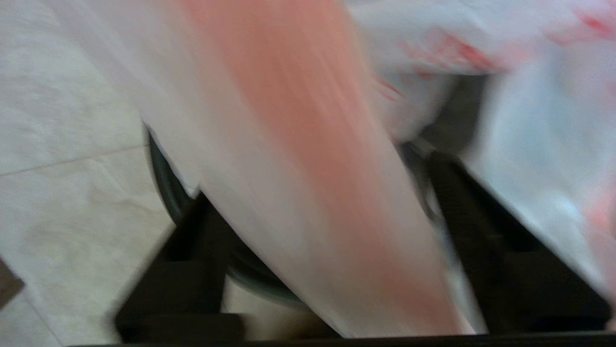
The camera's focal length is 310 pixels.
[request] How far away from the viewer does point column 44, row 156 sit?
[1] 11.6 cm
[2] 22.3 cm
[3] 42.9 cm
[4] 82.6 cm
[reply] [3]
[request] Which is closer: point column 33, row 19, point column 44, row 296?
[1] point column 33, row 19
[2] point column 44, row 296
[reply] [1]
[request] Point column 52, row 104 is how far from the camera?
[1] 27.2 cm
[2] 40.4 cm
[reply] [2]
